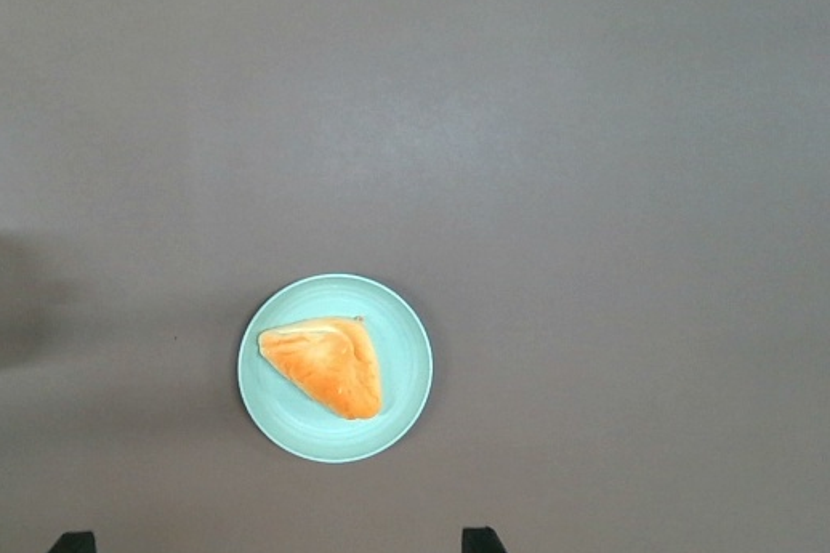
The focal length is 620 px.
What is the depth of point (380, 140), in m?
0.621
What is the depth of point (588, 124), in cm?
62.4
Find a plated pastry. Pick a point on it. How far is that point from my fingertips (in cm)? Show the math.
Where the fingertips would meet: pixel (285, 524), depth ≈ 15.5 cm
Plated pastry: pixel (326, 367), depth ≈ 61.7 cm
Ahead = object depth − fingertip depth = 61.7 − 15.5 = 46.2 cm
Right of the fingertips ≈ 1.2 cm
Down from the fingertips ≈ 0.2 cm
Distance = √(ahead² + right² + down²) = √(46.2² + 1.2² + 0.2²) = 46.2 cm
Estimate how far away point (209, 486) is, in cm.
67.4
